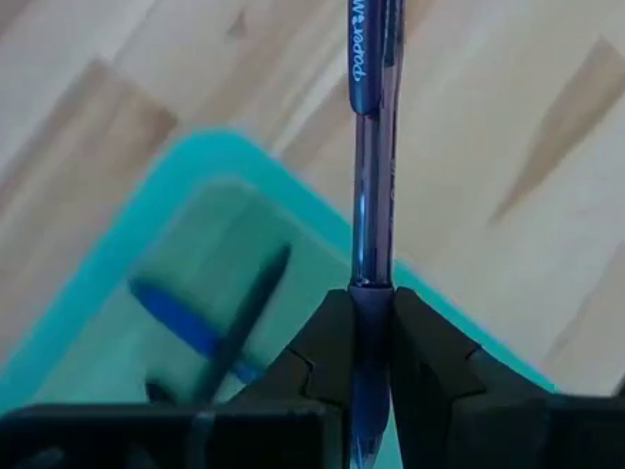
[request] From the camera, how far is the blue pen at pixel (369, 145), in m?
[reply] Approximately 0.095 meters.
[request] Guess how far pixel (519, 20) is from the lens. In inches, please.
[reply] Close to 9.0 inches.
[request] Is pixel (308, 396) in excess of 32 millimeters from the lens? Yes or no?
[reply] Yes
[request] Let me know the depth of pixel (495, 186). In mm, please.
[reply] Somewhere near 233 millimeters.
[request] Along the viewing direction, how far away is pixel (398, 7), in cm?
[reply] 9.3 centimeters or so.
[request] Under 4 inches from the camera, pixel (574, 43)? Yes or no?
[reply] No
